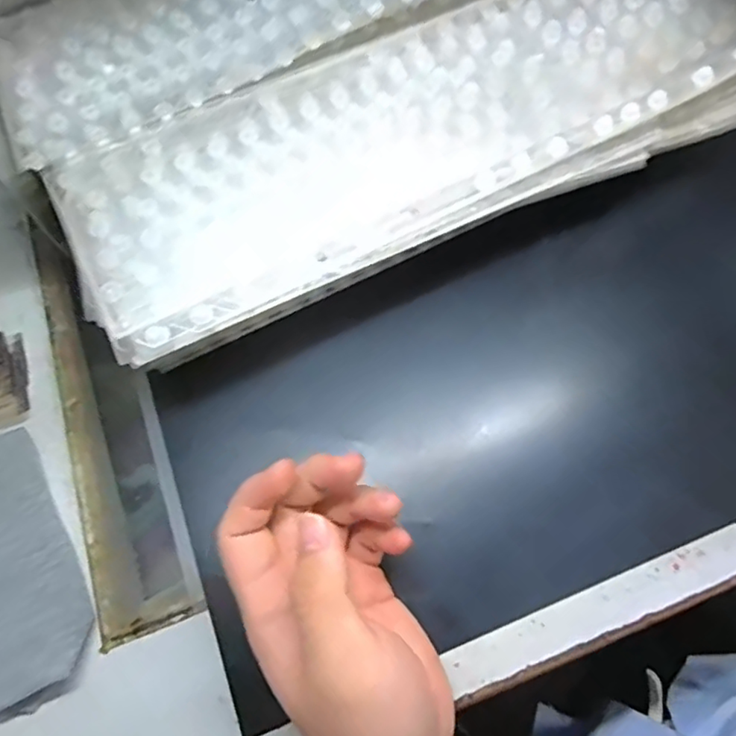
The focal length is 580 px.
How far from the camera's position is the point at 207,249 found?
0.299m

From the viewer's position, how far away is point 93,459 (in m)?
0.331

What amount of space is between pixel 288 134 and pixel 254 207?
2.05 inches

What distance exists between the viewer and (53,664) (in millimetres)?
274

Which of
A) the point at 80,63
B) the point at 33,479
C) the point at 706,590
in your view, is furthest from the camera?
the point at 80,63

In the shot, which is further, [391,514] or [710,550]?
[710,550]

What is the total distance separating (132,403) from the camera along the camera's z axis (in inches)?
13.48

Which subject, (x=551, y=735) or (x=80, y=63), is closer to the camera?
(x=80, y=63)

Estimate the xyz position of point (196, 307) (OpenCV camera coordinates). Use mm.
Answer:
(-85, -30, 289)

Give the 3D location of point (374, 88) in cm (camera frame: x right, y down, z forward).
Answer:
(0.4, -16.3, 33.9)

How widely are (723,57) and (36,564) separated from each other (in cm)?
47.2

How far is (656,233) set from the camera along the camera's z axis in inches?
16.05

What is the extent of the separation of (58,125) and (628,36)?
1.125 feet

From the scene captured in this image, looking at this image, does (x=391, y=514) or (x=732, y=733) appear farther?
(x=732, y=733)

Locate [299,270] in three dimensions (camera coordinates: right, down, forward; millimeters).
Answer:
(-35, -51, 301)

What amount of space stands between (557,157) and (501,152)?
0.032 m

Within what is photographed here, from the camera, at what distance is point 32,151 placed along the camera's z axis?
1.079ft

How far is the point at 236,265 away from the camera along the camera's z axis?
0.975 feet

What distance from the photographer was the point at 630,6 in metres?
0.364

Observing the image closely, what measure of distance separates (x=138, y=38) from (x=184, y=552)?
0.309 meters

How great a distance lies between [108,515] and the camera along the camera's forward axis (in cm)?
31.8

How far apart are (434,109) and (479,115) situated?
2.6 centimetres

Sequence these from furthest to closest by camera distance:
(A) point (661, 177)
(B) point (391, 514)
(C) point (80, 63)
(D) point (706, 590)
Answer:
(A) point (661, 177) > (C) point (80, 63) > (D) point (706, 590) > (B) point (391, 514)
